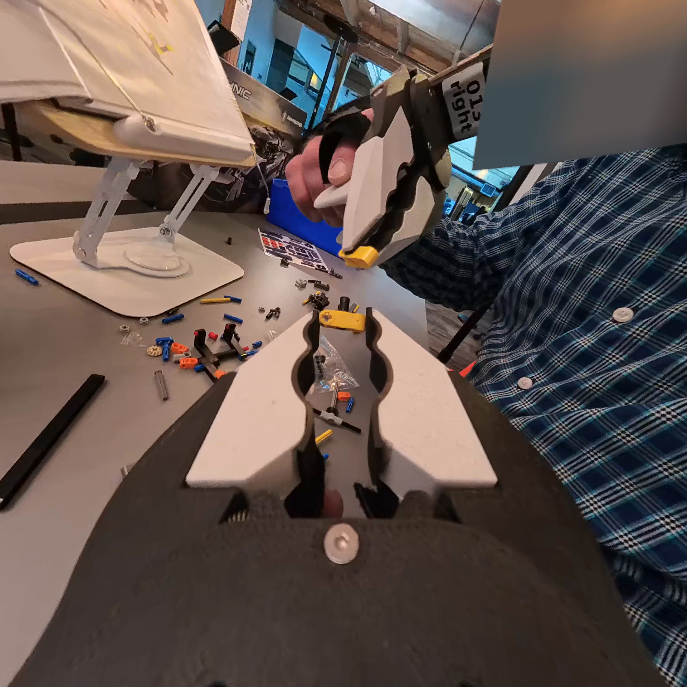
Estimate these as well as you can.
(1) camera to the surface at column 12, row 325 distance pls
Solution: 24 centimeters.
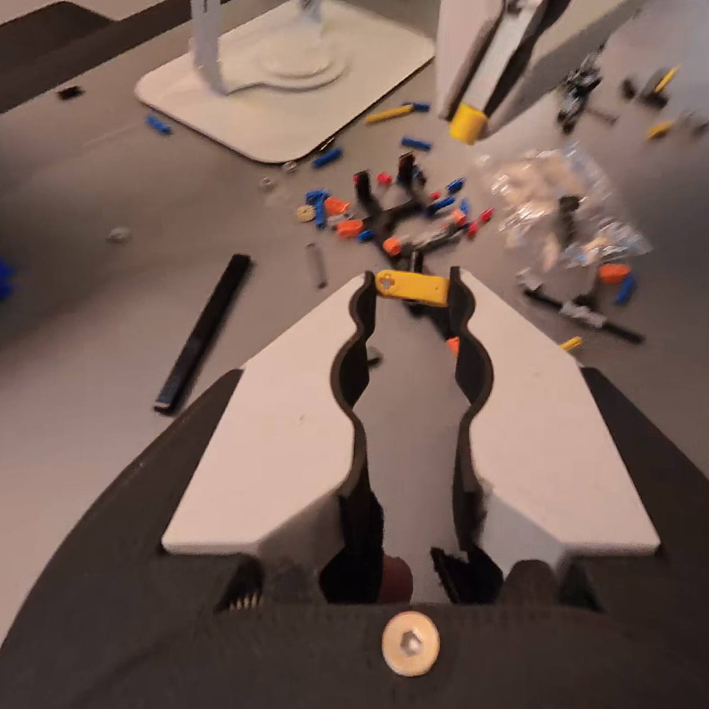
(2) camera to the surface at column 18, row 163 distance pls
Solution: 34 centimeters.
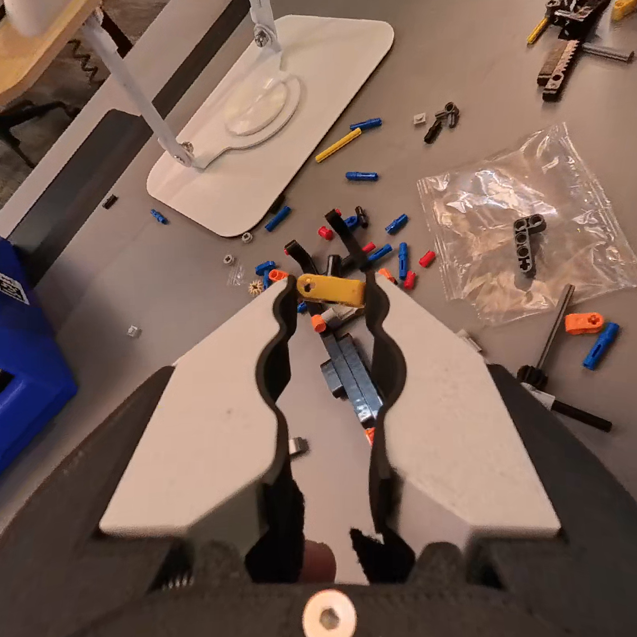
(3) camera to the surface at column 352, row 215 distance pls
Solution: 30 centimeters.
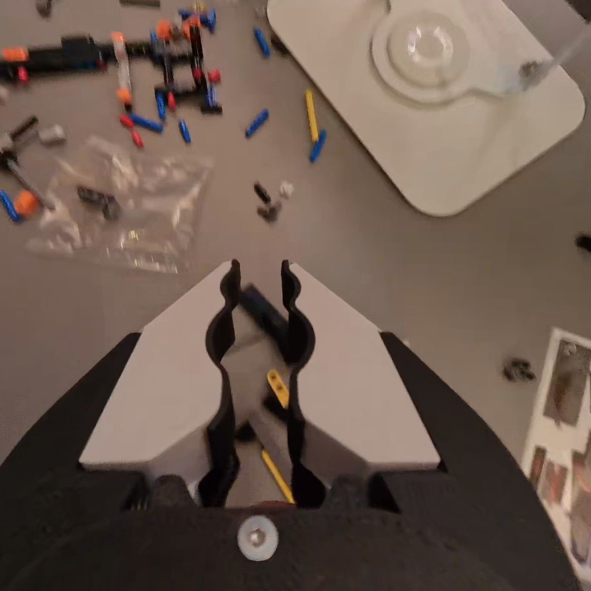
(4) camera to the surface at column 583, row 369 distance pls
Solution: 26 centimeters.
